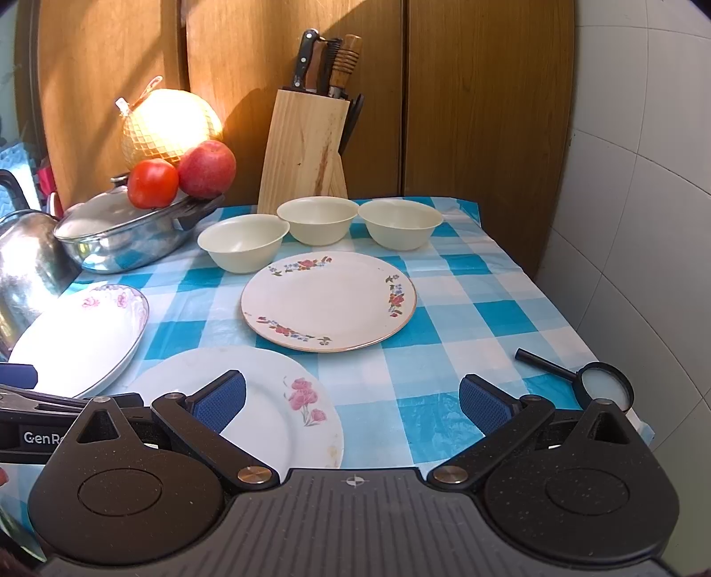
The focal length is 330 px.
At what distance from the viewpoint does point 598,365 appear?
9.56 inches

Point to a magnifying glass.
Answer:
(602, 384)

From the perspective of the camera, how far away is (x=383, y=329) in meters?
0.288

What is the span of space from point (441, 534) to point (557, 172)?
30.12 inches

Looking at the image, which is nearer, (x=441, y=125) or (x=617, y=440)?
(x=617, y=440)

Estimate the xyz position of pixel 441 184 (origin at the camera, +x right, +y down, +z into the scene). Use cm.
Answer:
(16.7, -22.2, 59.4)

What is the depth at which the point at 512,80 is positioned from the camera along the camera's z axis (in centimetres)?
46.7

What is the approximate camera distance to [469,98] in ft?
1.615

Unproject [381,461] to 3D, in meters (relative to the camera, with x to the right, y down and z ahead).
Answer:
(0.017, 0.104, 0.197)

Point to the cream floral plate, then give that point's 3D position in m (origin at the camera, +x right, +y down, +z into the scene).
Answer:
[329,302], at (-0.026, 0.002, 0.337)

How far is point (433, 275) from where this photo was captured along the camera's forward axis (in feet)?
1.274

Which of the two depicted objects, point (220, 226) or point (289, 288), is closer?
point (289, 288)

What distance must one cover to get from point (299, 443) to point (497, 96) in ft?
2.065

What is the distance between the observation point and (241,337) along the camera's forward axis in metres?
0.294

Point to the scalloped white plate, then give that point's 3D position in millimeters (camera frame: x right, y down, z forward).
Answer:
(267, 400), at (-63, 72, 227)

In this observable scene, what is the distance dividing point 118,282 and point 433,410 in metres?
0.423

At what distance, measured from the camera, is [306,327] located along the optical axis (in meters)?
0.297

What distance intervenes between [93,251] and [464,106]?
0.635 meters

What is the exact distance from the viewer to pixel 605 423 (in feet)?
0.221

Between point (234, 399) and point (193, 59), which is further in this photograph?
point (193, 59)
